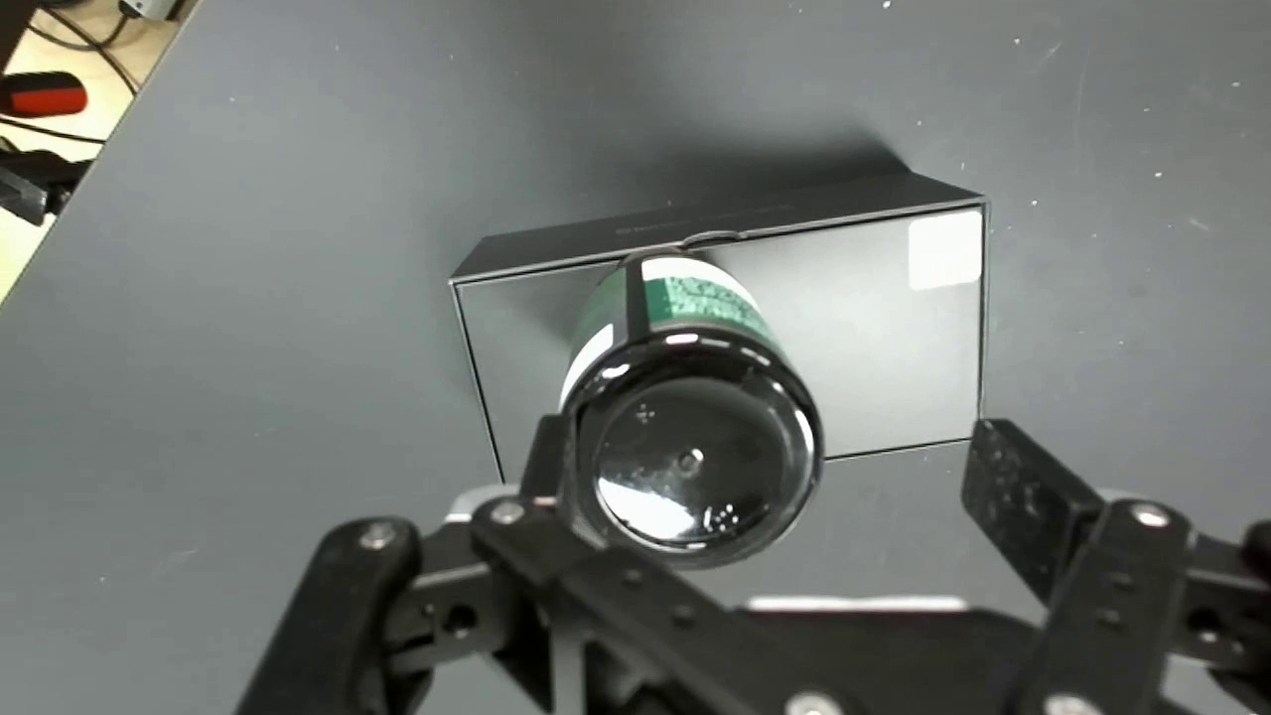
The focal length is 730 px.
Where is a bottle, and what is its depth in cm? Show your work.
Position in the image: (686, 400)
Endpoints: (562, 409), (816, 411)
Size in pixels = √((816 - 562)² + (411 - 409)²) = 254 px
True size ≈ 5.8 cm
Distance from the camera = focal length · true size / size in pixels = 730 · 5.8 / 254 = 16.7 cm
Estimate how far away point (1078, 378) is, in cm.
37.4
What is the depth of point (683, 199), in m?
0.337
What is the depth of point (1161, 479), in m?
0.398
